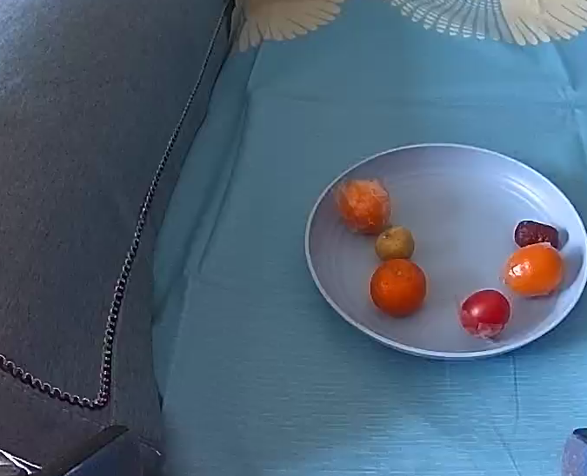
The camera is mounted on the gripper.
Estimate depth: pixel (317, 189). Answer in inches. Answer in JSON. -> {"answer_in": 20}
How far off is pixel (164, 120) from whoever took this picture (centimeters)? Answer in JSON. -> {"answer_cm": 51}
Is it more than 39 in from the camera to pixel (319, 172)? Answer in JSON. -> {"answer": false}
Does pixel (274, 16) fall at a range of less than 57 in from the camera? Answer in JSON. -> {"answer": true}
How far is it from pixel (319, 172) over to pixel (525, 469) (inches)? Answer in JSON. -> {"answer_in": 11}
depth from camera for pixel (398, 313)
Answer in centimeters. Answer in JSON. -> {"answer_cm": 41}
